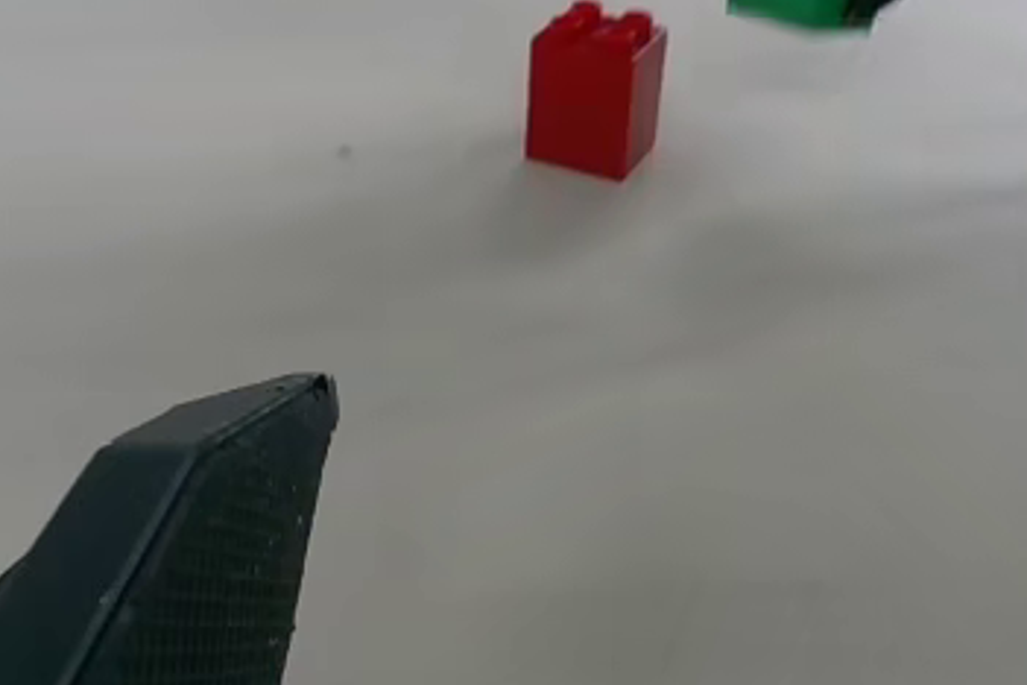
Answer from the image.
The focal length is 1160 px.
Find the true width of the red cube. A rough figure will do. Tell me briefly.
The width of the red cube is 4 centimeters.
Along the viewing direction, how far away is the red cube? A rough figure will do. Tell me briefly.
Seen from the camera, the red cube lies at a depth of 33 centimeters.
